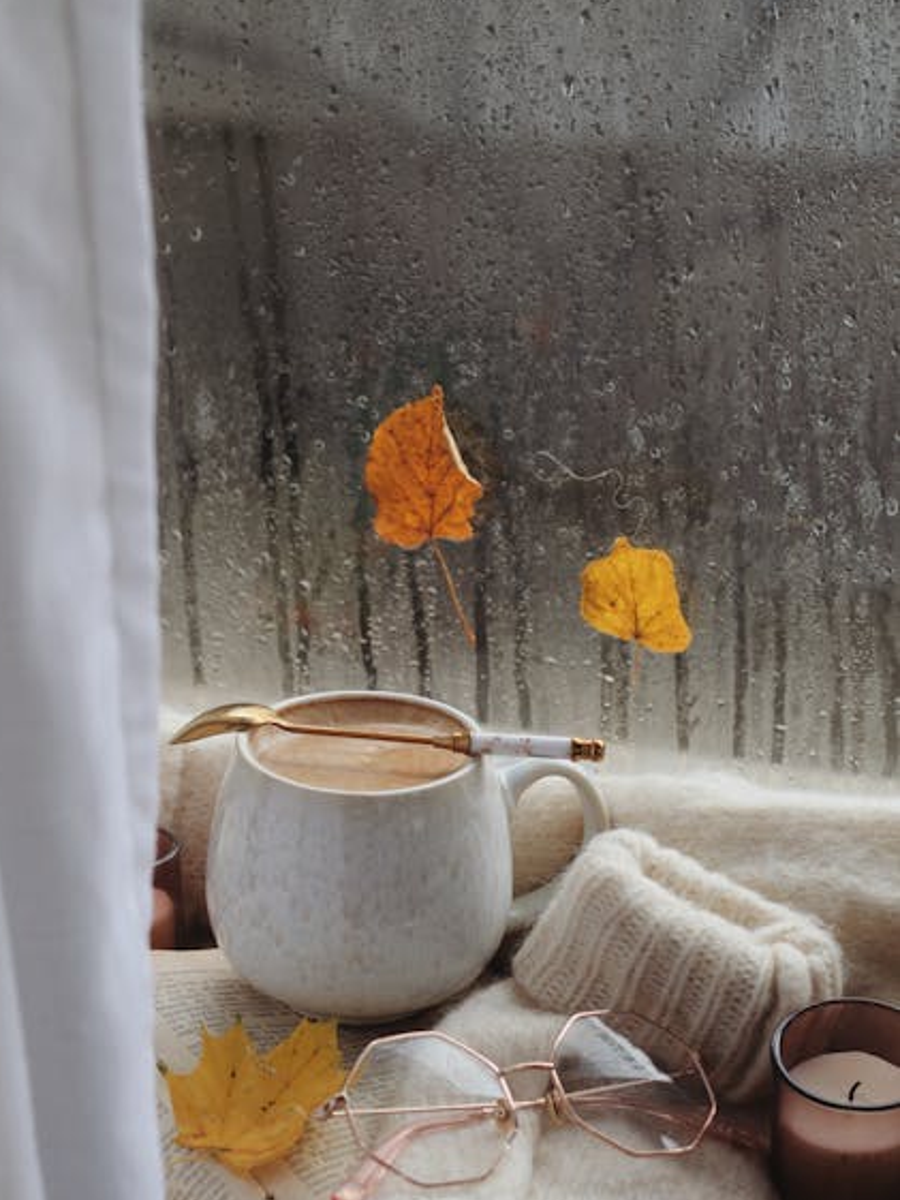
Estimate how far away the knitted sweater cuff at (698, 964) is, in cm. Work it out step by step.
Edge pixels: (572, 860), (841, 993)
True size across the line of sight ≈ 12.3 cm
Size in pixels = √((841 - 572)² + (993 - 860)²) = 300 px
Focal length ≈ 1520 px
Distance from the camera = focal length · true size / size in pixels = 1520 · 12.3 / 300 = 62.3 cm
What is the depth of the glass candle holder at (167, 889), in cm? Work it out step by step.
Edge pixels: (166, 831), (162, 950)
True size across the line of sight ≈ 5.8 cm
Size in pixels = √((166 - 162)² + (950 - 831)²) = 119 px
Distance from the camera = focal length · true size / size in pixels = 1520 · 5.8 / 119 = 74.1 cm
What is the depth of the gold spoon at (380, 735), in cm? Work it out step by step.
Edge pixels: (184, 724), (603, 743)
True size across the line of sight ≈ 18.5 cm
Size in pixels = √((603 - 184)² + (743 - 724)²) = 419 px
Distance from the camera = focal length · true size / size in pixels = 1520 · 18.5 / 419 = 67.1 cm
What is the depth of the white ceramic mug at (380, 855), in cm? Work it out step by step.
Edge pixels: (209, 825), (606, 825)
True size across the line of sight ≈ 16.3 cm
Size in pixels = 606 - 209 = 397 px
Distance from the camera = focal length · true size / size in pixels = 1520 · 16.3 / 397 = 62.4 cm
